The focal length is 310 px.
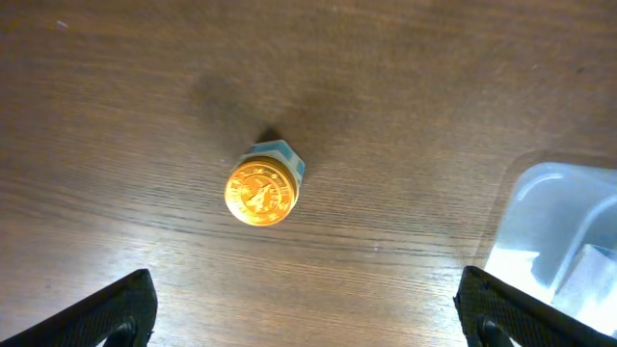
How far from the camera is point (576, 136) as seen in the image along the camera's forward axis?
199 millimetres

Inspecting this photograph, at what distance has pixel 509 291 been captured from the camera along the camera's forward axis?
2.96 inches

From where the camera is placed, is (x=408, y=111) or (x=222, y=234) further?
(x=222, y=234)

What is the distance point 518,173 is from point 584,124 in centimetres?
4.8

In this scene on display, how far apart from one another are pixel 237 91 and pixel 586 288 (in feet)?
0.875

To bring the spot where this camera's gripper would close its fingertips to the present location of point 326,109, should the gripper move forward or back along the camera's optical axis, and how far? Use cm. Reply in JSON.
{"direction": "forward", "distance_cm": 11.1}

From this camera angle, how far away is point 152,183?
0.760ft

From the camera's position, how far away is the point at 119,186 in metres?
0.234

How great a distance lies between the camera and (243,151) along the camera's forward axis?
21.9 cm

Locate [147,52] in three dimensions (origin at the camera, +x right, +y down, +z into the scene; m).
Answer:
(-0.105, -0.079, 0.203)

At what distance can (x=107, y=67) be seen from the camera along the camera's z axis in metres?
0.207

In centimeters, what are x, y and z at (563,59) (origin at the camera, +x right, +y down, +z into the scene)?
(15.3, -6.9, 18.6)

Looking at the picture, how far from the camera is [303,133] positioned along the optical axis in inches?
8.35

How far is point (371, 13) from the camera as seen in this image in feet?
0.611

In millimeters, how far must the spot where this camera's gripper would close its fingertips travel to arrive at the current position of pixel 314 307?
180

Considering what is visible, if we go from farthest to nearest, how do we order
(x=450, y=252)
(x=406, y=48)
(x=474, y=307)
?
1. (x=450, y=252)
2. (x=406, y=48)
3. (x=474, y=307)

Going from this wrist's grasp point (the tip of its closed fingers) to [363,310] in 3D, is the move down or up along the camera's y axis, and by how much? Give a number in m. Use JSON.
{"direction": "down", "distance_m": 0.078}

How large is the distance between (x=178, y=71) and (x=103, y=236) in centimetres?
14.9

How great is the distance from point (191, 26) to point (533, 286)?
30.7 centimetres

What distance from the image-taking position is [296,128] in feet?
0.694

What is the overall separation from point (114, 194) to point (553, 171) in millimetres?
314

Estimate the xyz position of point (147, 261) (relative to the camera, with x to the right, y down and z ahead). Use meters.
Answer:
(-0.132, 0.072, 0.255)

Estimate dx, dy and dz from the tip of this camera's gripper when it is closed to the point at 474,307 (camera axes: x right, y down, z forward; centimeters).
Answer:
(4.7, 0.3, -0.9)

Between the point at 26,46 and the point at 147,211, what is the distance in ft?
0.440

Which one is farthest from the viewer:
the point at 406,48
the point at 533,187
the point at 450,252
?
the point at 450,252

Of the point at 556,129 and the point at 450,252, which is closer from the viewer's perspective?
the point at 556,129
